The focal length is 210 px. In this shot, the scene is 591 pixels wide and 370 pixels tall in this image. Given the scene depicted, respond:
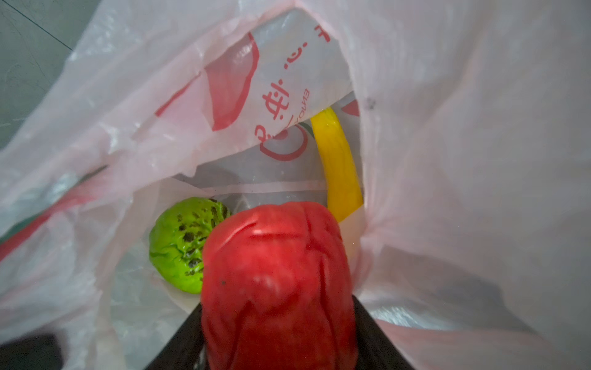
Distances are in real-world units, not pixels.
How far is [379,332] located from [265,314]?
0.035 m

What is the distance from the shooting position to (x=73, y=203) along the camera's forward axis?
65 millimetres

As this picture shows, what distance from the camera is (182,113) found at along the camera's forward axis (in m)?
0.074

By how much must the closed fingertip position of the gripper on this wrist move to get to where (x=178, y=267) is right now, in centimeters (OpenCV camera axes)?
(-7.4, 0.6, 5.6)

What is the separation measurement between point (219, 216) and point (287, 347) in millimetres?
127

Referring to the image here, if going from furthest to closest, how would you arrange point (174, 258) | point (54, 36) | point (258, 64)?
point (54, 36)
point (174, 258)
point (258, 64)

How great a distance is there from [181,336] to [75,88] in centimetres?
7.7

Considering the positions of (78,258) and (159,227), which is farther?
(159,227)

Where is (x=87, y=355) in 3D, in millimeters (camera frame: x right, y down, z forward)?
(-84, 68, 88)

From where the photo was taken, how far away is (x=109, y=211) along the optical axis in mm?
73

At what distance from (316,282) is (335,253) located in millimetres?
12

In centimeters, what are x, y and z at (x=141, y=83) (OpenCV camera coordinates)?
(-4.4, -2.9, 6.4)

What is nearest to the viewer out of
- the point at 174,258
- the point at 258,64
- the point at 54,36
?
the point at 258,64

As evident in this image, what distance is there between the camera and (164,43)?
0.066m

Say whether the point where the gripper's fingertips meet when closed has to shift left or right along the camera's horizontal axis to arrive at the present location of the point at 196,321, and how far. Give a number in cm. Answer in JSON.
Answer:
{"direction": "left", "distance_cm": 2.7}

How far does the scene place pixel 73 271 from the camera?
7.2 centimetres

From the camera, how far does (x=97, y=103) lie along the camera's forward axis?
0.061 meters

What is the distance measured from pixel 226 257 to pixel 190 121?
48mm

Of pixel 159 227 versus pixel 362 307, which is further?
pixel 159 227

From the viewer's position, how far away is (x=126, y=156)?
69 mm

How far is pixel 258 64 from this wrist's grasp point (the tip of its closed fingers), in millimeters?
105

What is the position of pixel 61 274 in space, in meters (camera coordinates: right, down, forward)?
(-0.075, 0.029, 0.070)

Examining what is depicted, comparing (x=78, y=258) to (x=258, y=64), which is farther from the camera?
(x=258, y=64)

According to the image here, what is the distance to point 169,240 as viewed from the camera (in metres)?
0.152

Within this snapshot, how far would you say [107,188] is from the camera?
2.72 inches

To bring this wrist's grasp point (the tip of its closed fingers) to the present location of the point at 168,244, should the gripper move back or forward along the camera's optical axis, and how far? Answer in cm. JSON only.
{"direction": "forward", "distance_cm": 5.7}

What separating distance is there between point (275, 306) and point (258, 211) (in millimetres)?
30
